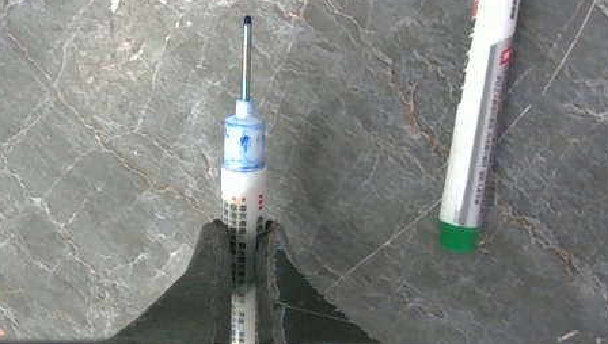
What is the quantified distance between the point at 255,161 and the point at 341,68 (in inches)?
1.68

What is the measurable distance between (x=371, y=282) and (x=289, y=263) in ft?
0.204

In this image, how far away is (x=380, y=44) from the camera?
159 mm

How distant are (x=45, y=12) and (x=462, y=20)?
121 mm

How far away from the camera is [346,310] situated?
174mm

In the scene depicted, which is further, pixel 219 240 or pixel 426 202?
pixel 426 202

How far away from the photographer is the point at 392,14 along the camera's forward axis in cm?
15.7

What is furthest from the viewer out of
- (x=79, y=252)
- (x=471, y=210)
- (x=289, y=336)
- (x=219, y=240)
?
(x=79, y=252)

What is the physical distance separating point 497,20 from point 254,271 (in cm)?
8.5

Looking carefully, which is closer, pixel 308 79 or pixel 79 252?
pixel 308 79

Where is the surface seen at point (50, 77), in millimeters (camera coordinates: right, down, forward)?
(-78, -29, 175)

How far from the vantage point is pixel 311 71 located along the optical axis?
0.534ft

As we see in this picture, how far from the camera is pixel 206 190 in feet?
0.570

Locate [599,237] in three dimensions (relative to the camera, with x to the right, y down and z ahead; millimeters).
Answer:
(77, 17, 159)

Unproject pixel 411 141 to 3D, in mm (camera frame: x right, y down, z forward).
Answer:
(29, -8, 162)

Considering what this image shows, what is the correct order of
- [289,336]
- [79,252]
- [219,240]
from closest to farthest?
1. [289,336]
2. [219,240]
3. [79,252]

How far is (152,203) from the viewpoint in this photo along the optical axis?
0.177m

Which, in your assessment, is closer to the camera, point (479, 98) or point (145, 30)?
point (479, 98)

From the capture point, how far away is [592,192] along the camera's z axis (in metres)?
0.157

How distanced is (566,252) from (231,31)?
109mm

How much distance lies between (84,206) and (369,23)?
0.338 ft

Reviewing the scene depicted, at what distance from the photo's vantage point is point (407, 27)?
6.19 inches

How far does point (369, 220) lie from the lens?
0.550 feet
